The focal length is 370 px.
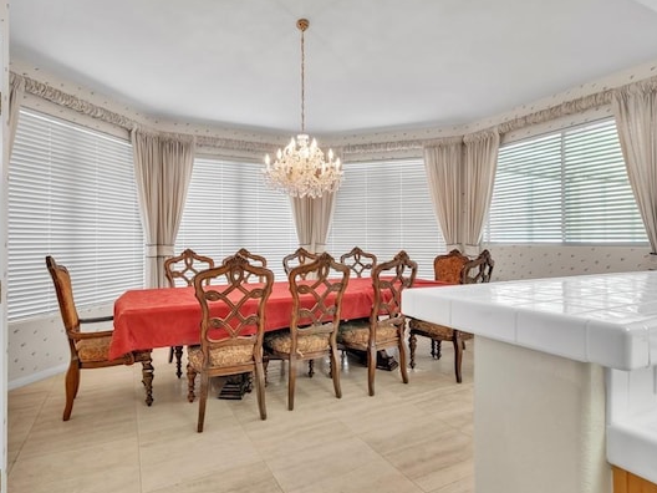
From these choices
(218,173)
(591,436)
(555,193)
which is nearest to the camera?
(591,436)

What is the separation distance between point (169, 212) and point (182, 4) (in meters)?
2.48

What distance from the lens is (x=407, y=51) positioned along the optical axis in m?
3.00

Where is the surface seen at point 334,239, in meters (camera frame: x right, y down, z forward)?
(0.07, -0.10, 5.40)

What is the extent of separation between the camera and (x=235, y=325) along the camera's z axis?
7.92 feet

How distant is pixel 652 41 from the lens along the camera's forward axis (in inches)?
117

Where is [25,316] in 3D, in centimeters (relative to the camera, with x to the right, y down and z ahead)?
(-259, 60, 304)

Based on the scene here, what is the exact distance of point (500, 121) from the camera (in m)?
4.53

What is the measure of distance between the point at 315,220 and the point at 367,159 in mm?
1136

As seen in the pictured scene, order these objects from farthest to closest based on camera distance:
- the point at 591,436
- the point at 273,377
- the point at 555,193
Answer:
the point at 555,193, the point at 273,377, the point at 591,436

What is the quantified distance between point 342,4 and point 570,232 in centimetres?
317

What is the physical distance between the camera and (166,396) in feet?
9.05

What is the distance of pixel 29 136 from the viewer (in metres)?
3.12

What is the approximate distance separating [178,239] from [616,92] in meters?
4.76

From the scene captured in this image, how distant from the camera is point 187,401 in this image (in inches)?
105

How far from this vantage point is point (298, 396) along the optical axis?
110 inches

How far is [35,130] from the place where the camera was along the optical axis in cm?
317

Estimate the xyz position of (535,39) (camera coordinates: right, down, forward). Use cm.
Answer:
(155, -156, 287)

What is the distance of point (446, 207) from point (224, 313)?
3.45 meters

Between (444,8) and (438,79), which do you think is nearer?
(444,8)

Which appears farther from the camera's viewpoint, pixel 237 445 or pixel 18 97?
pixel 18 97

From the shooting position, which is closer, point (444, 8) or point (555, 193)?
point (444, 8)

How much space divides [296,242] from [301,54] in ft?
9.12
